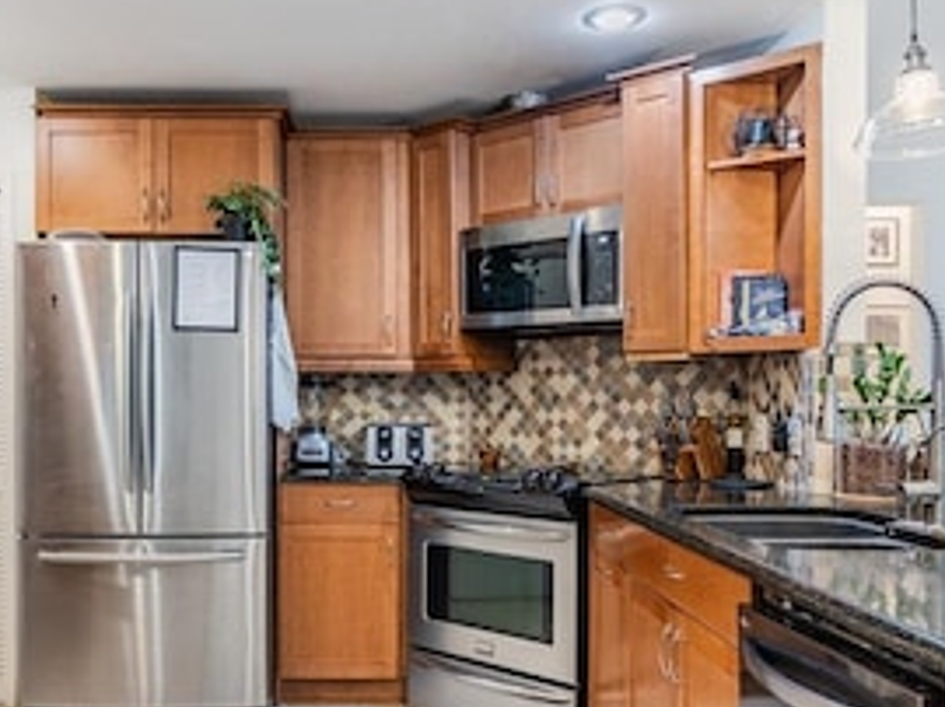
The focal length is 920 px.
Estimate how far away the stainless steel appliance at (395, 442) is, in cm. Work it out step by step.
Edges: (363, 446), (436, 446)
Real size ≈ 31.7 cm
Size in pixels = 436 − 363 = 73 px
Distance = focal length × real size ÷ size in pixels = 920 × 31.7 ÷ 73 = 399.5 cm
